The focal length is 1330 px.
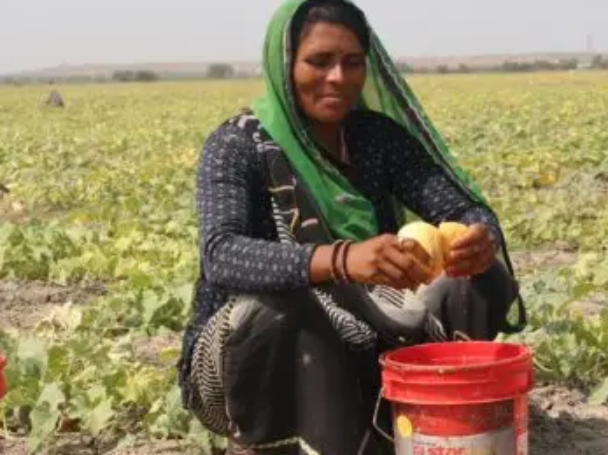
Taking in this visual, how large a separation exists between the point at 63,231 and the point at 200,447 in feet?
14.6

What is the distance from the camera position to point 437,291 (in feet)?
12.5

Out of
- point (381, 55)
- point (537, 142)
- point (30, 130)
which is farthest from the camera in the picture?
point (30, 130)

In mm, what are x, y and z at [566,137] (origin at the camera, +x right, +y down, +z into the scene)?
(3345, -1148, 16874)

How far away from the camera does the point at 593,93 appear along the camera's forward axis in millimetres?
33870

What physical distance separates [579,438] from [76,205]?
824 cm

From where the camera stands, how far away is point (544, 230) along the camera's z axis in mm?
8240

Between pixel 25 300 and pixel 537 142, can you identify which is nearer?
pixel 25 300

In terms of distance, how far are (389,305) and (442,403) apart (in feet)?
1.79

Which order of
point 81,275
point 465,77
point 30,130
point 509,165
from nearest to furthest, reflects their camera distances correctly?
point 81,275 < point 509,165 < point 30,130 < point 465,77

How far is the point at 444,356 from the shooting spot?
3569mm

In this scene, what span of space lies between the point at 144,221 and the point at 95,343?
13.2 ft

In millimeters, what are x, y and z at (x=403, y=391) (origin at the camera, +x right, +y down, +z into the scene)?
(250, 409, 3330)

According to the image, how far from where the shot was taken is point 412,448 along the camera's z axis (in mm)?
3354

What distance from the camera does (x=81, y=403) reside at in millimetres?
4358

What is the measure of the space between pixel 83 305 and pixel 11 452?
8.50 feet

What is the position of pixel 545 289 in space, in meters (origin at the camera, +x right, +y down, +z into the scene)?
(1.02, 0.26, 5.62)

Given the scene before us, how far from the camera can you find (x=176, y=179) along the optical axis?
12.8m

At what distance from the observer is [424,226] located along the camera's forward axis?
357 cm

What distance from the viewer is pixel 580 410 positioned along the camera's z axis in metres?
4.51

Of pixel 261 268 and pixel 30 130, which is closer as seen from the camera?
pixel 261 268

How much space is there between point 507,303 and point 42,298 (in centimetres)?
371

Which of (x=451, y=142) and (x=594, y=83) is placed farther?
(x=594, y=83)
